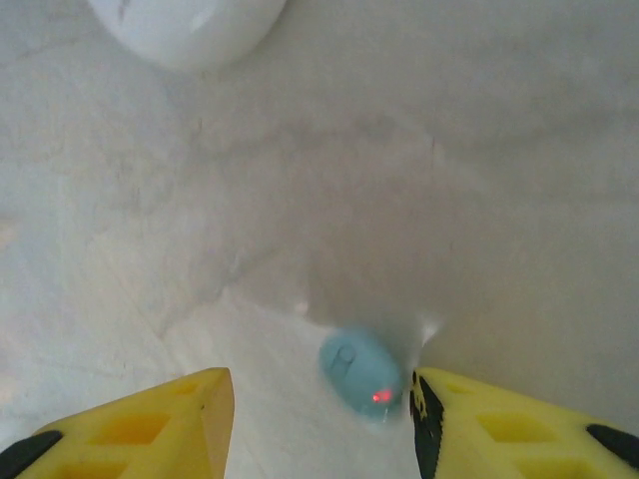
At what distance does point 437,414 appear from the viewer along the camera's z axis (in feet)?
0.24

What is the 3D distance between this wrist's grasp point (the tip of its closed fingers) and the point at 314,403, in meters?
0.02

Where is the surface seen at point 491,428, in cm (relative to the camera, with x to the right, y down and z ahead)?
(3.2, 3.4, 7.0)

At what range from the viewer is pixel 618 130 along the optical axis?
0.06 m

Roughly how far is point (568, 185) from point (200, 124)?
0.08 meters

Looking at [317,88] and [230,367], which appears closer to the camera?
[317,88]

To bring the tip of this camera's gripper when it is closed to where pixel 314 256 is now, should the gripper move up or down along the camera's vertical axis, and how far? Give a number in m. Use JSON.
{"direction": "up", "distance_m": 0.031}

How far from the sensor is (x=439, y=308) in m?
0.09

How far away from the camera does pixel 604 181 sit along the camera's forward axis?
66mm

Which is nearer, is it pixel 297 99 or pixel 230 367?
pixel 297 99

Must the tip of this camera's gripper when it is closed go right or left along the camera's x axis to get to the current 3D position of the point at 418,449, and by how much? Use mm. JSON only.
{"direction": "right", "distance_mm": 22}

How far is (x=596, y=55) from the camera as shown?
0.06 metres

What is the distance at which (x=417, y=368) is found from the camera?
0.09 meters

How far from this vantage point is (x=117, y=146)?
11.6 cm

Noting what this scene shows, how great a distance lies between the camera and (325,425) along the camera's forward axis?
11.4cm

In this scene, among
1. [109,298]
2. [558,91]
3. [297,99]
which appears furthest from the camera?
[109,298]

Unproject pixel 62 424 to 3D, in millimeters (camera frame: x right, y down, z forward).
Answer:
(-43, 31, 66)

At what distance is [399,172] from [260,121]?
35mm

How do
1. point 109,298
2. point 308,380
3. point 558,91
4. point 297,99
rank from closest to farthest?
1. point 558,91
2. point 297,99
3. point 308,380
4. point 109,298

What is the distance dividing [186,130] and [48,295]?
0.11 meters

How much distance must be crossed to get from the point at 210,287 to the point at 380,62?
3.06 inches

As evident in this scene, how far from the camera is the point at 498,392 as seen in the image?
0.245 ft

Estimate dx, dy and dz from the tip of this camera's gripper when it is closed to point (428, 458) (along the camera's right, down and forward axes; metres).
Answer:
(0.022, 0.010, -0.012)

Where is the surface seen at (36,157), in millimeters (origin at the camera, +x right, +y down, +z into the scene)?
(-97, -29, 135)

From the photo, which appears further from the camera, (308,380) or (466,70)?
(308,380)

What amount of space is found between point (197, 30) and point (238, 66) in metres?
0.02

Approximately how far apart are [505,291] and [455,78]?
0.141ft
